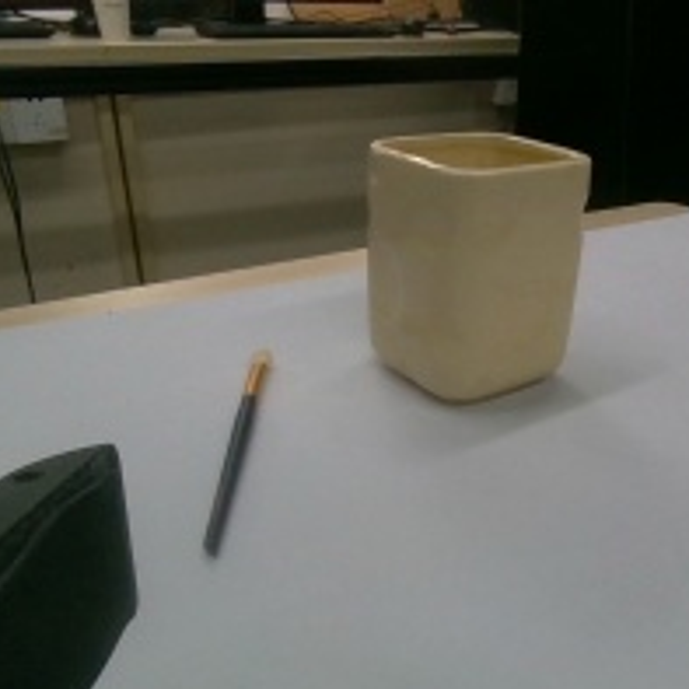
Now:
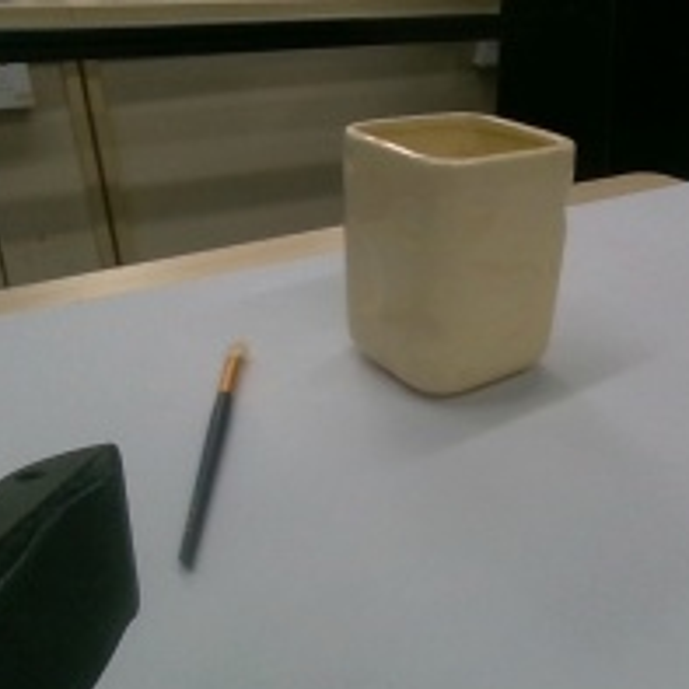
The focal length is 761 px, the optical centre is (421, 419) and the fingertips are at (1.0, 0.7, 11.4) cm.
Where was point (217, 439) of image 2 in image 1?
[241, 440]
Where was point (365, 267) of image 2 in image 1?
[387, 275]
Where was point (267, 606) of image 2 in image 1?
[286, 598]
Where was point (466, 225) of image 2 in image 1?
[487, 233]
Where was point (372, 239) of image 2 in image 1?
[394, 248]
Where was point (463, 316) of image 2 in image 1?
[482, 323]
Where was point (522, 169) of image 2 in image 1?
[540, 181]
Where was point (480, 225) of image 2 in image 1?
[499, 233]
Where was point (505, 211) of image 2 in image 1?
[524, 221]
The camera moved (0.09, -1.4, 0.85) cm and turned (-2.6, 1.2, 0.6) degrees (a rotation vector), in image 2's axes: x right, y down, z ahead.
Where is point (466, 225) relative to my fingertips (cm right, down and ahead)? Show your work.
In image 1: (487, 233)
Lens distortion: small
With the camera's turn undone = (487, 233) rotated by (2.6, -1.2, -0.6) degrees = (470, 196)
Parallax in y = 196 - 225 = -29 px
Pixels from centre = 196 - 419 = -223 px
Depth = (focal length * move down - pixels from centre * move ahead) / parallax = (761 * (-1.4) - (-223) * 0.85) / (-29) = (-1065.4 - (-189.55)) / (-29) = -875.85 / (-29) = 30.2 cm
Right of the camera = (x - centre x) * depth / focal length = (466 - 421) * 30.2 / 761 = 1.8 cm
Down from the camera = (y - centre y) * depth / focal length = (225 - 419) * 30.2 / 761 = -7.7 cm
From the fingertips = (right, down, depth) - fingertips = (1.8, -7.7, 30.2) - (1.0, 0.7, 11.4) = (0.8, -8.4, 18.8) cm
Between the fingers? no
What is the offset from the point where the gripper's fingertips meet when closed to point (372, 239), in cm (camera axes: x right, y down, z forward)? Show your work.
In image 1: (394, 248)
Lens distortion: small
With the camera's turn undone = (394, 248) rotated by (2.6, -1.2, -0.6) degrees = (376, 212)
Parallax in y = 212 - 239 = -27 px
Pixels from centre = 212 - 419 = -207 px
Depth = (focal length * move down - pixels from centre * move ahead) / parallax = (761 * (-1.4) - (-207) * 0.85) / (-27) = (-1065.4 - (-175.95)) / (-27) = -889.45 / (-27) = 32.9 cm
Right of the camera = (x - centre x) * depth / focal length = (372 - 421) * 32.9 / 761 = -2.1 cm
Down from the camera = (y - centre y) * depth / focal length = (239 - 419) * 32.9 / 761 = -7.8 cm
From the fingertips = (right, down, depth) - fingertips = (-2.1, -7.8, 32.9) - (1.0, 0.7, 11.4) = (-3.1, -8.5, 21.5) cm
Between the fingers? no
